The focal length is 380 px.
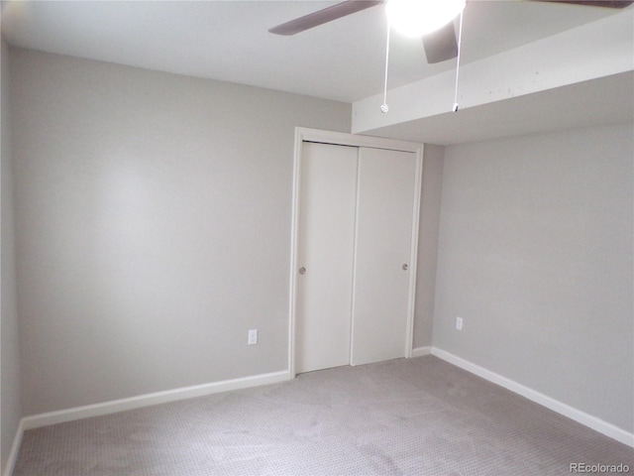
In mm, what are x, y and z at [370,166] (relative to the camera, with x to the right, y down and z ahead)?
(487, -648, 3414)

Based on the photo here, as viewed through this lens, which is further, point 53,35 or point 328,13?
point 53,35

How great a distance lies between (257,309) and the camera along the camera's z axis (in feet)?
9.94

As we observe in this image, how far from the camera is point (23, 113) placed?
222 cm

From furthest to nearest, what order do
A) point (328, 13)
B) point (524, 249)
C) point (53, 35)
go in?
point (524, 249) > point (53, 35) > point (328, 13)

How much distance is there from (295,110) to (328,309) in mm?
1721

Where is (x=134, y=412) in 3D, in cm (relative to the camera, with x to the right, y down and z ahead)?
(-126, 120, 262)

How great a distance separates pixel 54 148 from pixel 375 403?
2.77m

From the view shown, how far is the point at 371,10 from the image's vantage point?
1.62 meters

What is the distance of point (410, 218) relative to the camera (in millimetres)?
3684

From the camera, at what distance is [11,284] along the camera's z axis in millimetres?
2137

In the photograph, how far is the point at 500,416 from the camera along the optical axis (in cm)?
274

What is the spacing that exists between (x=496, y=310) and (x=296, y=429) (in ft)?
6.46

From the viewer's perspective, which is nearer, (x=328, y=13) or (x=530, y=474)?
(x=328, y=13)

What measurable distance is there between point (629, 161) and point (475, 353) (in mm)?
1946

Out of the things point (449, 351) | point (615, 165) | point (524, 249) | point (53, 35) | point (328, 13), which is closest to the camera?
point (328, 13)

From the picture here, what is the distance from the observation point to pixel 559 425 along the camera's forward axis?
2637 mm

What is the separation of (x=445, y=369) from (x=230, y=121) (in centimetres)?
287

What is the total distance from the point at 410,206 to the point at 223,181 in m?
1.82

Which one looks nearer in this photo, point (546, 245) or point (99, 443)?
point (99, 443)

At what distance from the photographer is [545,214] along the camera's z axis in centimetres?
290

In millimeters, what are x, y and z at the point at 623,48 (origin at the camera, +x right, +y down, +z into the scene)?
(1255, -776, 1549)

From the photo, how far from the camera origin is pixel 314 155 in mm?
3172
